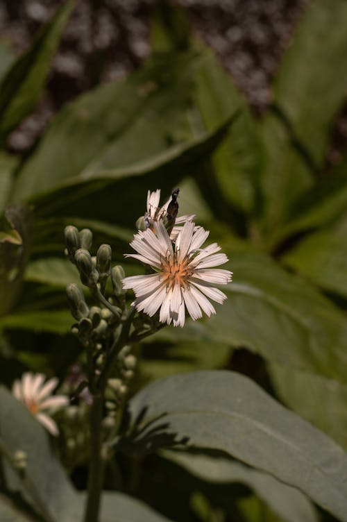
depth of the green leaf at 127,182 relative to the pink-tinged petal at 184,240, how much more
1. 10.1 cm
2. 17.5 cm
1.

Compute the depth of the large green leaf at 120,130 in camera coordinates.
1. 53.8 cm
2. 36.9 cm
2.

How far away from the viewer does the cluster of buds at 119,384 sit?
1. 23.4 cm
2. 12.3 cm
3. 44.4 cm
4. 84.5 cm
1.

Could you estimate how far point 32,296 is from the camera?
1. 33.1 cm
2. 59.0 cm
3. 105.2 cm
1.

Depth estimate for point 5,284, please.
1. 43.5 cm
2. 66.2 cm
3. 18.8 cm
4. 28.6 cm
4.

Check whether the distance from the camera to point 230,193 is below 20 cm.
1. Yes
2. No
2.

What's the distance to point 307,141 from the camera position?
1. 71.8 cm
2. 43.4 cm
2.

